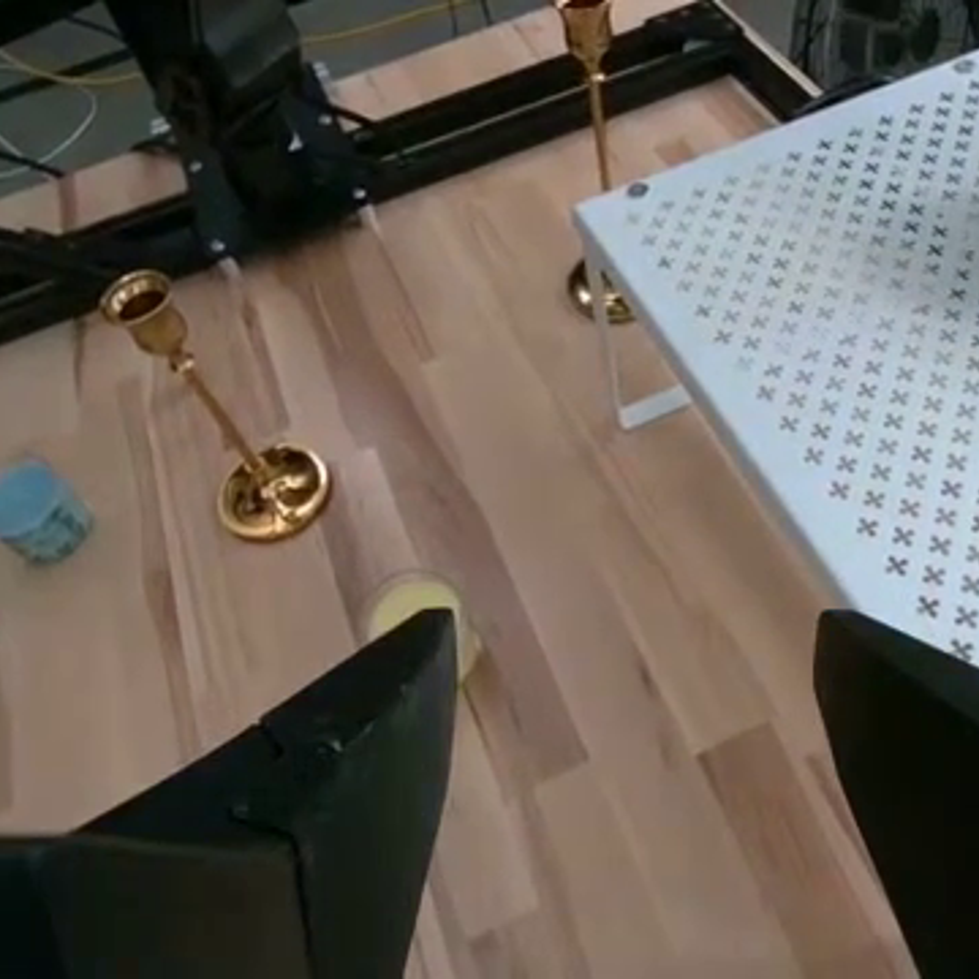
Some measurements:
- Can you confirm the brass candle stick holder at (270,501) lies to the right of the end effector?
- No
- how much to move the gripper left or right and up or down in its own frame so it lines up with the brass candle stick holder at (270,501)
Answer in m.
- Left 0.180 m, down 0.126 m.
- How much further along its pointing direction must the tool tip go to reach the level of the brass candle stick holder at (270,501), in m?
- Approximately 0.376 m.
